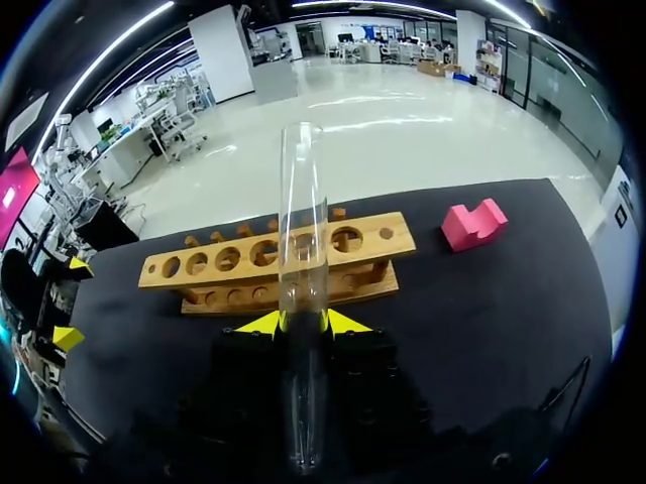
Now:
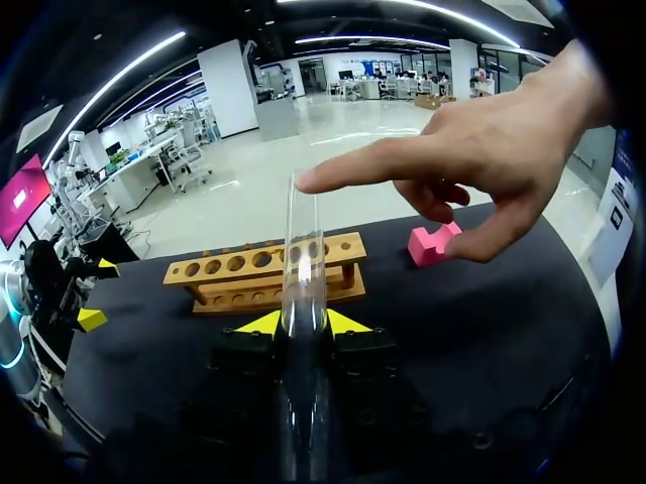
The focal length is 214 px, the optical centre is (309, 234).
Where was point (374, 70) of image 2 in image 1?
[376, 34]
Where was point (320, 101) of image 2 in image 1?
[318, 63]
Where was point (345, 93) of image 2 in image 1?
[345, 56]
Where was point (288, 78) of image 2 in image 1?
[284, 41]
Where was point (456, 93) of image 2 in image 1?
[462, 62]
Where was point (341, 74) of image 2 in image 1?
[341, 37]
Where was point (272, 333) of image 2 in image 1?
on the gripper
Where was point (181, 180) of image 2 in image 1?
[175, 149]
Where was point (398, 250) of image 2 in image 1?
[429, 229]
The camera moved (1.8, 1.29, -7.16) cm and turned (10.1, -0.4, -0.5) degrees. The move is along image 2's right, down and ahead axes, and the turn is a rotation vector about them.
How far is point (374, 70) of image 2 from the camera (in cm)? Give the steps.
Same point in image 1: (376, 34)
Lens distortion: too large to triangulate
Depth ≈ 497.6 cm
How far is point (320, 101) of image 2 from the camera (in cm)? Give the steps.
Same point in image 1: (318, 63)
Lens distortion: too large to triangulate
Depth ≈ 520.5 cm
